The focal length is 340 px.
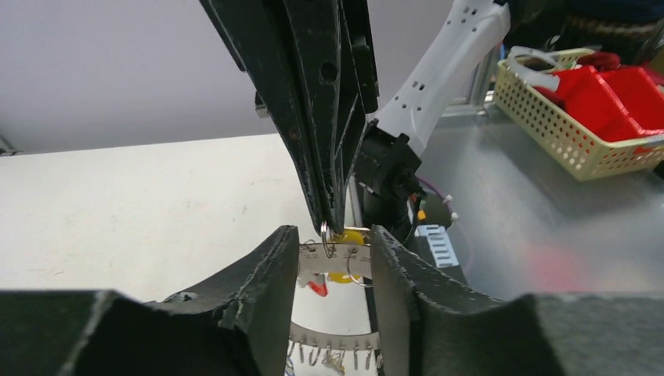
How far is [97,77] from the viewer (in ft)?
2.07

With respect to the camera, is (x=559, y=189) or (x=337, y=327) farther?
(x=559, y=189)

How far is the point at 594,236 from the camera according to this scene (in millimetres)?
476

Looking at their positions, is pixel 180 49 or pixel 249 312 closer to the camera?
pixel 249 312

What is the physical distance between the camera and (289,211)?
1.716ft

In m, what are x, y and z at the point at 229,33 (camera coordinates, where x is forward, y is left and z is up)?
(0.148, 0.047, 0.069)

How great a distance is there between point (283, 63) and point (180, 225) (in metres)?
0.43

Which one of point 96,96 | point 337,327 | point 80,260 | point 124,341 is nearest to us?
point 124,341

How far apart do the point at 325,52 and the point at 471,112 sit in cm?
63.5

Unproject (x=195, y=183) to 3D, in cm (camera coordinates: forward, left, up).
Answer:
(57.5, 24.0, 1.2)

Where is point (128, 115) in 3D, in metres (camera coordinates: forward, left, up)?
(0.688, 0.426, 0.153)

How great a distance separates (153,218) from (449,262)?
444 mm

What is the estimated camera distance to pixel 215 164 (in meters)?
0.61

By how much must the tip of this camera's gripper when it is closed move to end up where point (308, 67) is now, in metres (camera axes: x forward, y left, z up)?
(0.005, 0.011, 0.074)

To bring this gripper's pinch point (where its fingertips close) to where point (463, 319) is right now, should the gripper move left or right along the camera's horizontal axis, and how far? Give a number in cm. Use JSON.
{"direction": "right", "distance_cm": 1.8}

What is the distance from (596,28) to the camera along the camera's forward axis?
1283mm

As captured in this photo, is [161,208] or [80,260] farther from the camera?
[161,208]

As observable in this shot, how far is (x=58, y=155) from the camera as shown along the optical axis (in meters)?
0.64

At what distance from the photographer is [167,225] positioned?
51.2cm

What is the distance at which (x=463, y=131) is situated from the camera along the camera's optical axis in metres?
0.66

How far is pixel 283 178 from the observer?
22.78 inches

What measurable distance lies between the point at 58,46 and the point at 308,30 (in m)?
0.68

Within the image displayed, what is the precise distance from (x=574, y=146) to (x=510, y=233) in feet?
0.65

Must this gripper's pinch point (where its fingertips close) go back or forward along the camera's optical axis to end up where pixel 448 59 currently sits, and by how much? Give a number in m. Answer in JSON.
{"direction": "forward", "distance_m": 0.245}

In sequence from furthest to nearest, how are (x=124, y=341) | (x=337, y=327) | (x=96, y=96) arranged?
(x=96, y=96)
(x=337, y=327)
(x=124, y=341)

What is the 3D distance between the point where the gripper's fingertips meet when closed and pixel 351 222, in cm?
35.8
